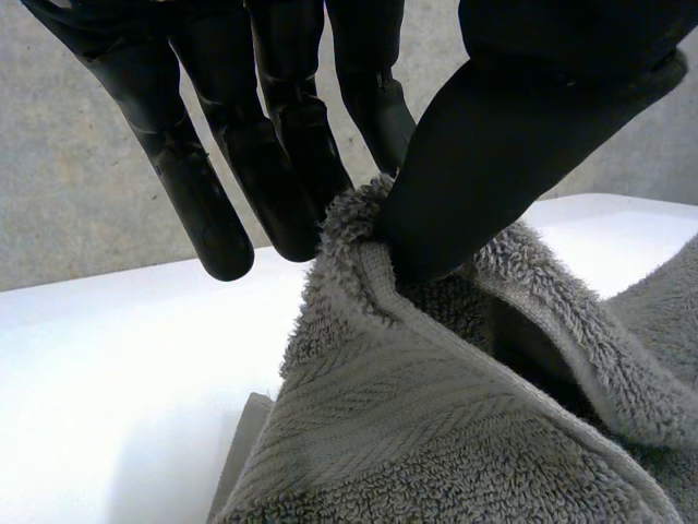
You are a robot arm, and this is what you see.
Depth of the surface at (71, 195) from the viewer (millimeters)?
The depth is 575 mm.
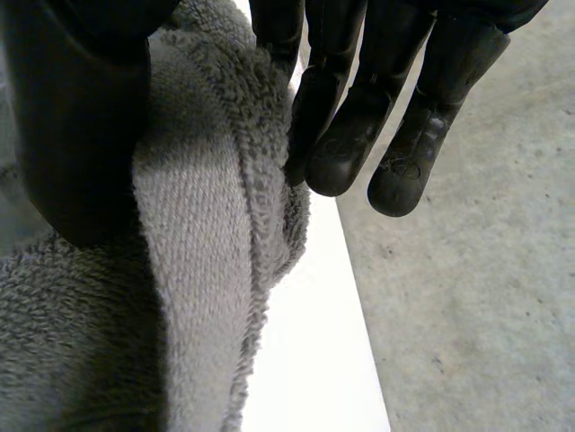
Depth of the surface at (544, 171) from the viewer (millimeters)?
The depth is 575 mm.
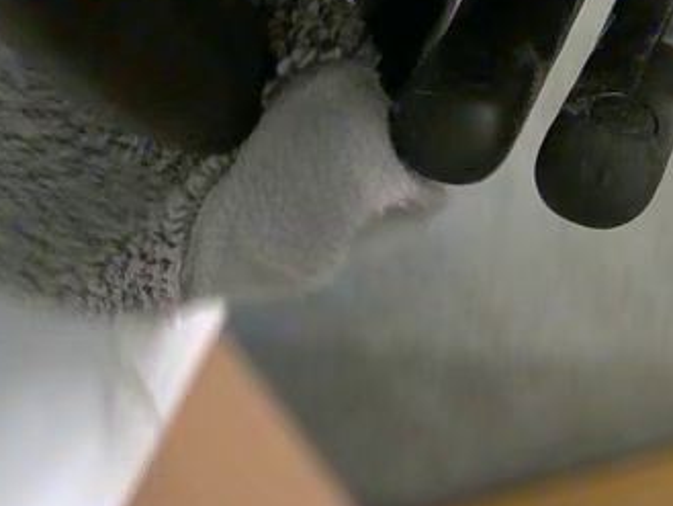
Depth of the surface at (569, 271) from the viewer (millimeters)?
The depth is 1066 mm.
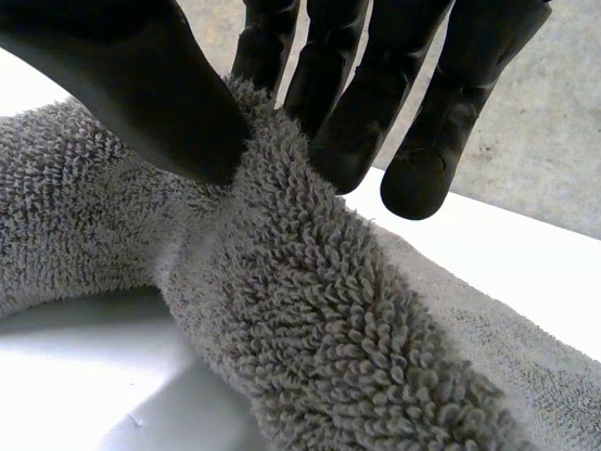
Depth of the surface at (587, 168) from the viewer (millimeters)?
The depth is 594 mm.
